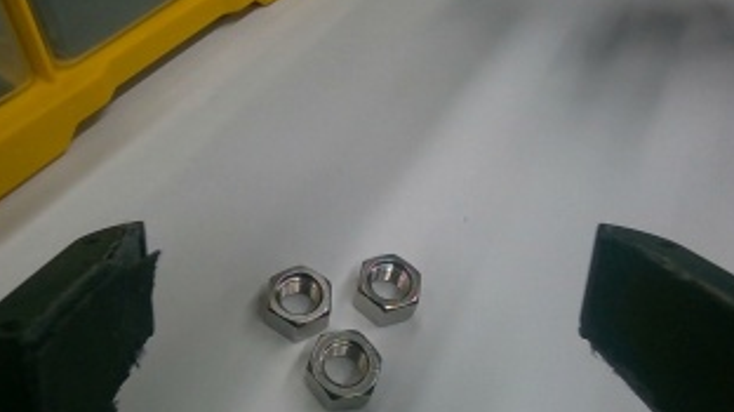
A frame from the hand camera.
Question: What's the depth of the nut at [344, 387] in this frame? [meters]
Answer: ~0.147m

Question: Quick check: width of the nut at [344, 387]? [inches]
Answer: ~0.8in

